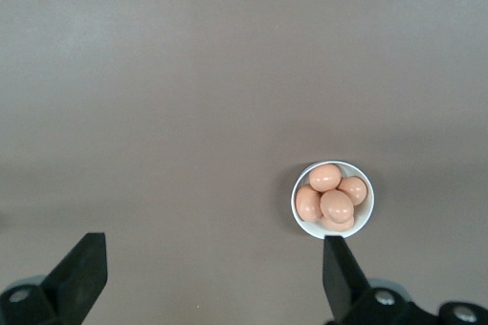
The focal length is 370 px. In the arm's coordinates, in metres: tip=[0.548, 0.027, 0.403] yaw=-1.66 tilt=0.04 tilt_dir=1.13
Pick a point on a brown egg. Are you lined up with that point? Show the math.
Brown egg: at (356, 188)
Going straight down, the gripper lands at: (242, 120)
Offset right in the image ≈ 0.163 m
Offset up in the image ≈ -0.093 m
Image right, in the arm's axes = (cos(yaw), sin(yaw)) = (cos(-1.66), sin(-1.66)) = (-0.089, -0.996)
Image up, in the arm's axes = (-sin(yaw), cos(yaw)) = (0.996, -0.089)
Move = offset right × image right + offset up × image up = 0.163 × (-0.089, -0.996) + (-0.093) × (0.996, -0.089) = (-0.107, -0.154) m
New position = tip + move = (0.548, 0.027) + (-0.107, -0.154) = (0.441, -0.127) m
Distance to move = √((-0.107)² + (-0.154)²) = 0.188 m
Lined up (within 0.02 m)? 0.188 ≥ 0.02, so no
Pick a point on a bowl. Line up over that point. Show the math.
Bowl: at (365, 209)
Going straight down, the gripper lands at: (242, 120)
Offset right in the image ≈ 0.177 m
Offset up in the image ≈ -0.126 m
Image right, in the arm's axes = (cos(yaw), sin(yaw)) = (cos(-1.66), sin(-1.66)) = (-0.089, -0.996)
Image up, in the arm's axes = (-sin(yaw), cos(yaw)) = (0.996, -0.089)
Move = offset right × image right + offset up × image up = 0.177 × (-0.089, -0.996) + (-0.126) × (0.996, -0.089) = (-0.141, -0.165) m
New position = tip + move = (0.548, 0.027) + (-0.141, -0.165) = (0.407, -0.138) m
Distance to move = √((-0.141)² + (-0.165)²) = 0.217 m
Already lined up (within 0.02 m)? 0.217 ≥ 0.02, so no
